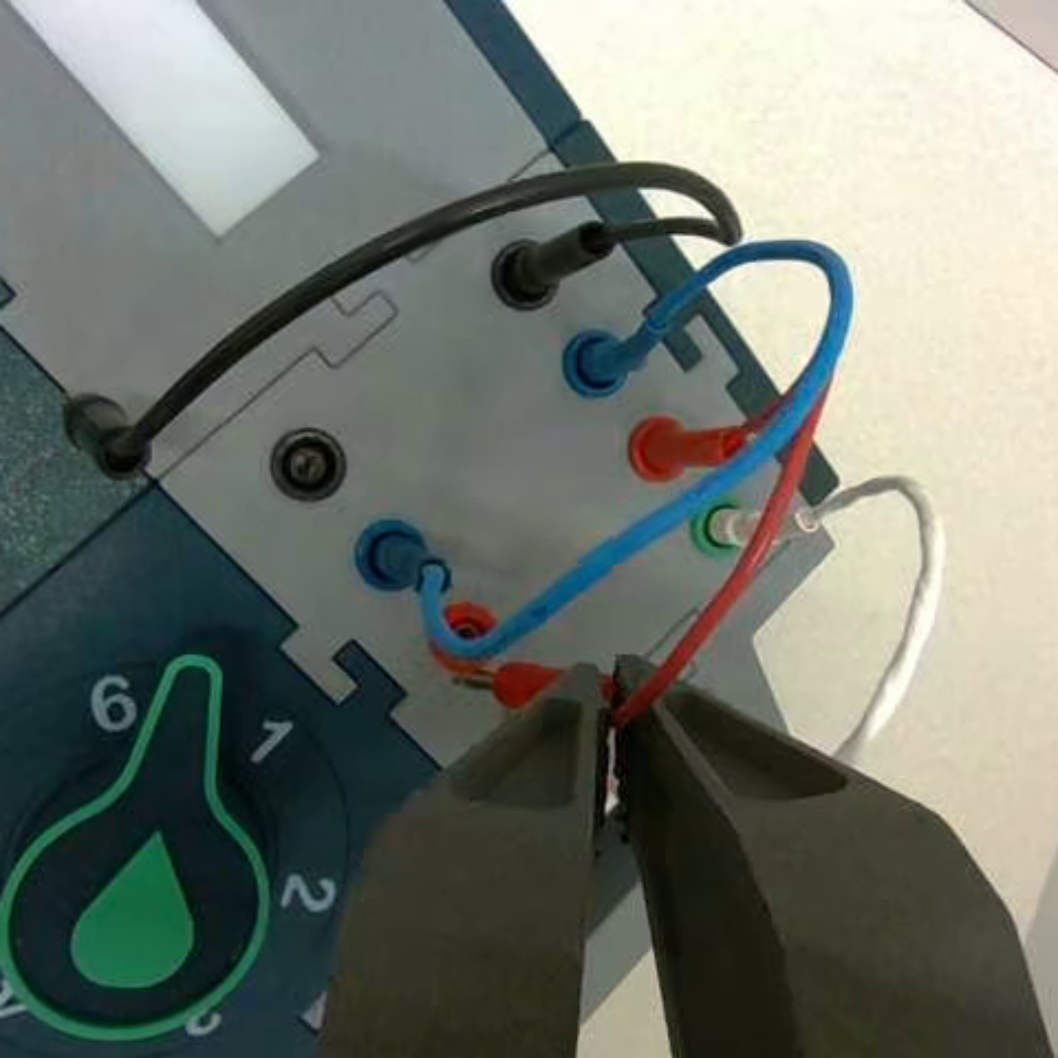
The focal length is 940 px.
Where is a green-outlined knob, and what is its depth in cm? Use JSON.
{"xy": [135, 893], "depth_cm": 15.1}
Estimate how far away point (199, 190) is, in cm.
16.4
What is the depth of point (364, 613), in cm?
18.1
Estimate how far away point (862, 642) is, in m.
0.334
